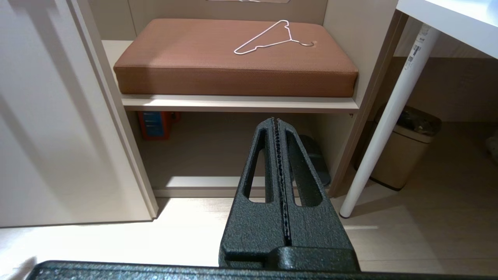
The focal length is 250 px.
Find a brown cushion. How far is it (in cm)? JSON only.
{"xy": [233, 62], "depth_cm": 69.7}
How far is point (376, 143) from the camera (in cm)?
69.0
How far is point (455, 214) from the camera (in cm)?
92.4
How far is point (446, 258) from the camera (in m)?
0.801
